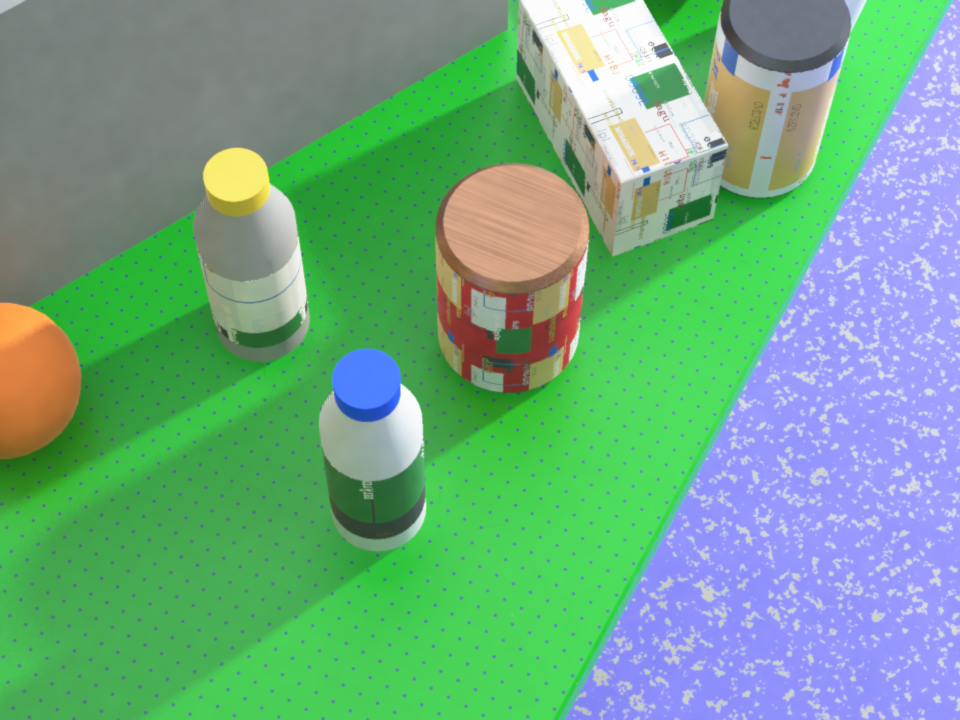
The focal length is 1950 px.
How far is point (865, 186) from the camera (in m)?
2.05
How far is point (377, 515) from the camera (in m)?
0.93
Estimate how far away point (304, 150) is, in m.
1.09
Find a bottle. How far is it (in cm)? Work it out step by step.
Pixel: (250, 258)
Endpoints: (201, 262), (299, 246)
Size in the image = √((299 - 201)² + (262 - 246)²) = 99 px
Physical size ≈ 4.9 cm
Depth = focal length · physical size / size in the image = 1950 · 4.9 / 99 = 96.5 cm
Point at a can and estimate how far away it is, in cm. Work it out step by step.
Pixel: (774, 88)
Endpoints: (708, 83), (830, 105)
Size in the image = √((830 - 708)² + (105 - 83)²) = 124 px
Physical size ≈ 6.4 cm
Depth = focal length · physical size / size in the image = 1950 · 6.4 / 124 = 100.6 cm
